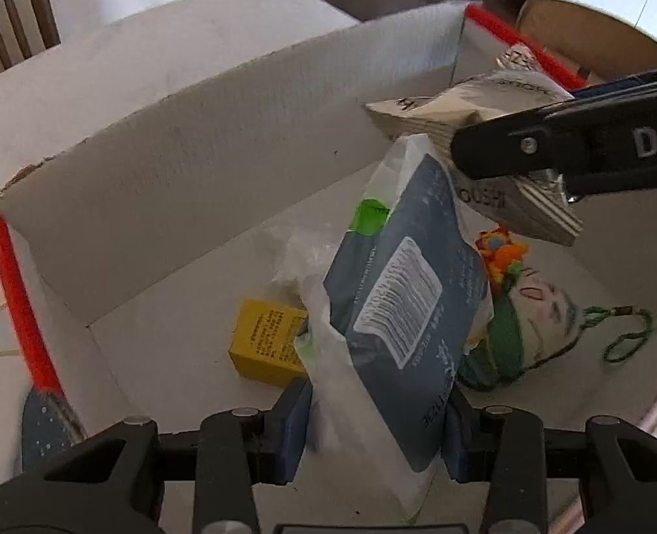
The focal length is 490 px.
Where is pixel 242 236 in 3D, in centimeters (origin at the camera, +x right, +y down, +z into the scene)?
(-5.1, -1.8, 28.9)

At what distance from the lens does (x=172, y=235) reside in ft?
0.832

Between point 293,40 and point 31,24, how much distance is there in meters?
0.820

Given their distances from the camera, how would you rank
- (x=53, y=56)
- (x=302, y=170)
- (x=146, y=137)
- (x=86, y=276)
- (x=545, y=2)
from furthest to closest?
(x=545, y=2) → (x=53, y=56) → (x=302, y=170) → (x=86, y=276) → (x=146, y=137)

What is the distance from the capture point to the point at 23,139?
1.126 feet

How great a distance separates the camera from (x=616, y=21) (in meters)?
0.425

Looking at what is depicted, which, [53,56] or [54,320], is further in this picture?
[53,56]

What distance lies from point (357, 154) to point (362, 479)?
0.228 metres

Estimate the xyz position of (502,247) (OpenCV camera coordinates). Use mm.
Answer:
(85, -10, 232)

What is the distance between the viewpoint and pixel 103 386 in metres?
0.203

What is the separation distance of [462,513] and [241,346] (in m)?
0.131

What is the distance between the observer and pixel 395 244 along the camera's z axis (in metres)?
0.121

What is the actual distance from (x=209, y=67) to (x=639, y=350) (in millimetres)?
380

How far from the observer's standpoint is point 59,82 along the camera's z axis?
384 mm

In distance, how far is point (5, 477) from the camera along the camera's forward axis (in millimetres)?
208

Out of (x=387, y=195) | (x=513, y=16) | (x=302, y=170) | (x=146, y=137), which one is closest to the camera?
(x=387, y=195)

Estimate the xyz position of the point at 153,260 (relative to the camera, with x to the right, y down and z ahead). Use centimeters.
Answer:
(-9.6, -0.4, 25.7)

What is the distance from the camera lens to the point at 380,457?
0.113m

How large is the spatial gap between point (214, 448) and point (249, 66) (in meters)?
0.180

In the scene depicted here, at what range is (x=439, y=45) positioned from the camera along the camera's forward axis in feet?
0.885

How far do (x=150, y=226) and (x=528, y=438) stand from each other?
0.208 meters

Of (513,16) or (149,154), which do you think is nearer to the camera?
(149,154)

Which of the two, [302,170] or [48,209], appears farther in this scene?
[302,170]
